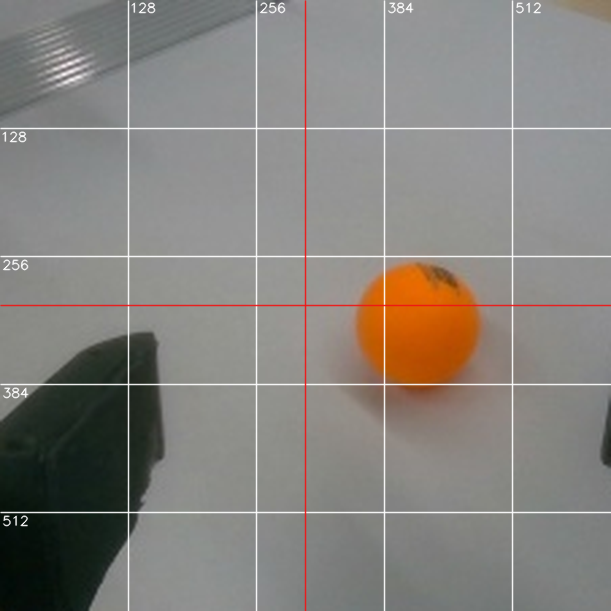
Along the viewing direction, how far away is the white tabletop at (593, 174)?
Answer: 27.2 centimeters.
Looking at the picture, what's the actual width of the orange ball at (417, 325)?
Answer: 3.8 centimeters.
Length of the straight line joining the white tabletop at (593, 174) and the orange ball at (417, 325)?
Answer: 15.4 centimeters.
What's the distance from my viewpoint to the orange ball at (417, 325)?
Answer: 17.6 centimeters.
